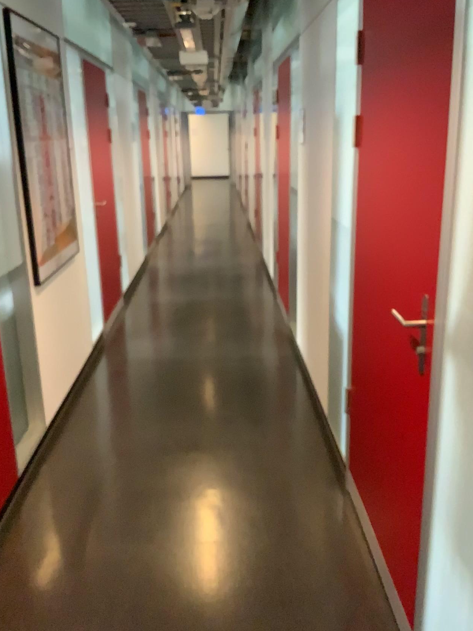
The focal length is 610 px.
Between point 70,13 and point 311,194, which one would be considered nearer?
point 311,194

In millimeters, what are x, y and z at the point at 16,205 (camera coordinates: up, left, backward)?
(510, 1020, -2810)

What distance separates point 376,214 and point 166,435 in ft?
5.79

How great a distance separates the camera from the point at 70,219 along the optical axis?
3815 mm

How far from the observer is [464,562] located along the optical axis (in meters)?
1.44

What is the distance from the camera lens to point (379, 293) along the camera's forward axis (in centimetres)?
215

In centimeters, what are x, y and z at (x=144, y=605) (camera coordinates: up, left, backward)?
(-100, 32, -214)

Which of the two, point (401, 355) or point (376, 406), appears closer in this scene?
point (401, 355)

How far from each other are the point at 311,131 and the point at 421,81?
1744 millimetres

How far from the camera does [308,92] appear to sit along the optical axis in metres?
3.34

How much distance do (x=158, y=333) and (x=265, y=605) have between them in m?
3.08

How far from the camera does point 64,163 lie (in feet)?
12.1

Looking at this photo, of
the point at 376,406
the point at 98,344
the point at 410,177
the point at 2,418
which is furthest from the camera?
the point at 98,344

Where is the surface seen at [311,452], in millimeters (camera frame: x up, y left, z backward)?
(-691, -378, -3121)

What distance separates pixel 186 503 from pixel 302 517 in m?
0.51

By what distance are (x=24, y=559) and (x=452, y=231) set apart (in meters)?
1.97

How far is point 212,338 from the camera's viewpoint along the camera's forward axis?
483 centimetres

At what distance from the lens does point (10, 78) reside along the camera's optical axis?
2.72 meters

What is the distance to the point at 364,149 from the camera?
226 centimetres

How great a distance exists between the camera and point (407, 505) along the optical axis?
6.21 feet

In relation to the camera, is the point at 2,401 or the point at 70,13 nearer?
the point at 2,401

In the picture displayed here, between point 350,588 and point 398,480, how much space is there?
0.49 meters

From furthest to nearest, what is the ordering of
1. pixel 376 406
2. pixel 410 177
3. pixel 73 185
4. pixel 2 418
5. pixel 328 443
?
pixel 73 185
pixel 328 443
pixel 2 418
pixel 376 406
pixel 410 177
